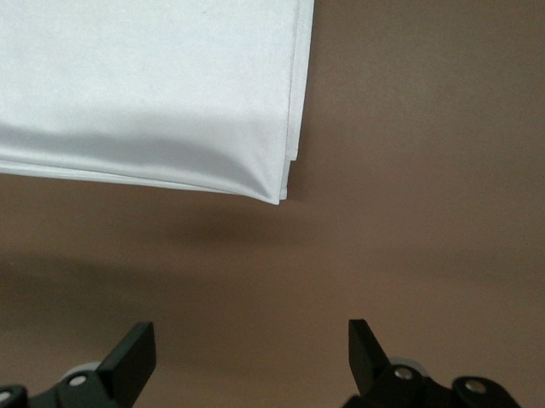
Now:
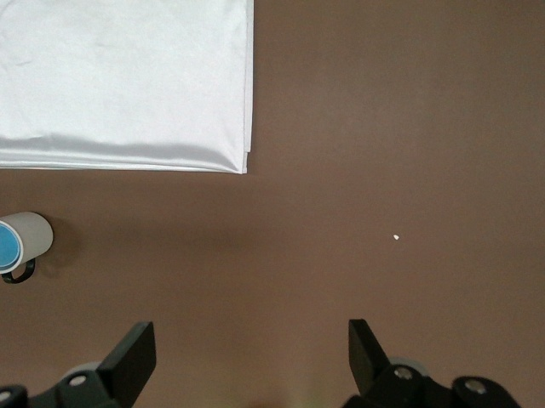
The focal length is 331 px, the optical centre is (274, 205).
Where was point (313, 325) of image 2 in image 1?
out of view
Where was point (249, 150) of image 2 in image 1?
[294, 157]
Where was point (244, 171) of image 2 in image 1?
[283, 196]
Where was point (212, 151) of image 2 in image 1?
[222, 155]
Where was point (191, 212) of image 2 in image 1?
[181, 260]
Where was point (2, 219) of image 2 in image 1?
out of view
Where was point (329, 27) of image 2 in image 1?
out of view
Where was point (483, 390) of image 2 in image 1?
on the gripper
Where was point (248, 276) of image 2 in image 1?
[274, 367]
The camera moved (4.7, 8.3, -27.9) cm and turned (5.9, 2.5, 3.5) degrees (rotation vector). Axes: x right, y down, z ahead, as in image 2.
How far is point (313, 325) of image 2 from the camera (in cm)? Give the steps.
Same point in image 1: out of view, so can't triangulate
Depth ≈ 63.8 cm
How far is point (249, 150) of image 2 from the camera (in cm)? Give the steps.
Same point in image 1: (294, 157)
Lens distortion: small
Corrected for the turn = (294, 157) rotated by (-5.9, -2.5, -3.5) degrees = (278, 191)
Shift in y = 191 - 150 = 41 px
Pixels from centre = 191 - 205 = -14 px
Depth = (focal length × move down - pixels from centre × move ahead) / shift = (331 × 8.3 - (-14) × (-27.9)) / 41 = (2747.3 - 390.6) / 41 = 2356.7 / 41 = 57.5 cm
